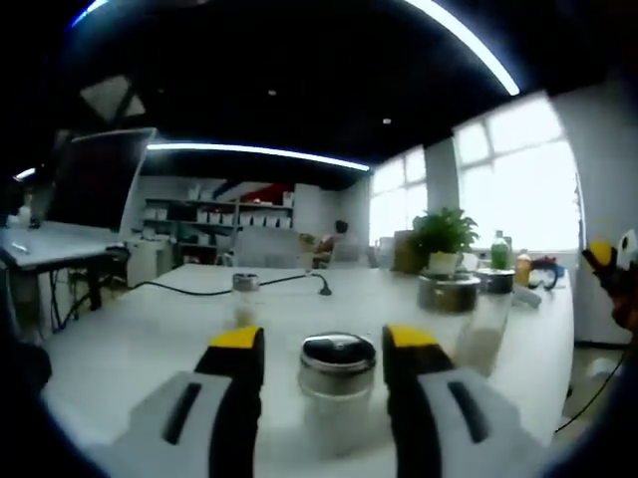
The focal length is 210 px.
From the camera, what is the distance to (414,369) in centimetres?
6.3

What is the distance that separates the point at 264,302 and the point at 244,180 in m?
5.229

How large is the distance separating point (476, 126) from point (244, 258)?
3.208 m

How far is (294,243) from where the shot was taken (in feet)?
5.021

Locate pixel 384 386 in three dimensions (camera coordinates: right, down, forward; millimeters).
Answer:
(62, 155, 167)

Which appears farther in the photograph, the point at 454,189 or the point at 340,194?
the point at 340,194

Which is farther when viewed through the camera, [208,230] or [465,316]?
[208,230]

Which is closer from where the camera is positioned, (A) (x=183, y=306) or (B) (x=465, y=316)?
(B) (x=465, y=316)

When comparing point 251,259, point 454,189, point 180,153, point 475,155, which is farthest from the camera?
point 180,153

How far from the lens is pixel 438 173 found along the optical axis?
2.746 metres

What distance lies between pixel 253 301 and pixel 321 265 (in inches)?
107.40

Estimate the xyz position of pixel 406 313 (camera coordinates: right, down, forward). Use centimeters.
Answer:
(18.2, 17.1, 41.5)

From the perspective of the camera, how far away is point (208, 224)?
178.41 inches

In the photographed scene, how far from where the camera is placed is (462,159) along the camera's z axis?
7.639ft

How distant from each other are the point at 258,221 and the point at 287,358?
5005mm

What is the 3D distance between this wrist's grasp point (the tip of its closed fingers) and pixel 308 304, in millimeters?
377

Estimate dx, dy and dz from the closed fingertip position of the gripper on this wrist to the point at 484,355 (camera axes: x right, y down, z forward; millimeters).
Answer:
(160, 66, 8)

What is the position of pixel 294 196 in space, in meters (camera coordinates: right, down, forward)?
(-0.785, -1.045, 5.381)

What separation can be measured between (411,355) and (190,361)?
23.4 centimetres

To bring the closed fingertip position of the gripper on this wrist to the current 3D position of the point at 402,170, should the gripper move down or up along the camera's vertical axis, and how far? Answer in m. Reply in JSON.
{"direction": "up", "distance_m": 1.301}

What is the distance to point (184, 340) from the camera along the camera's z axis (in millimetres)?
215

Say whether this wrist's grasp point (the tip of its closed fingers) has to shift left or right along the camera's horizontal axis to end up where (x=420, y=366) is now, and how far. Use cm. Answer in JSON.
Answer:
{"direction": "right", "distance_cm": 4.1}

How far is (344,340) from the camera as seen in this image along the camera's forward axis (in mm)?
109

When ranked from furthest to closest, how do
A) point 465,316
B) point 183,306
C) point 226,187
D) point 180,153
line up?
1. point 226,187
2. point 180,153
3. point 183,306
4. point 465,316

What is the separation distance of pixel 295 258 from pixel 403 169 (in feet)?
10.019

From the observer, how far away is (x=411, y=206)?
11.107 ft

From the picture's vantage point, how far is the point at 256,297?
31.1 cm
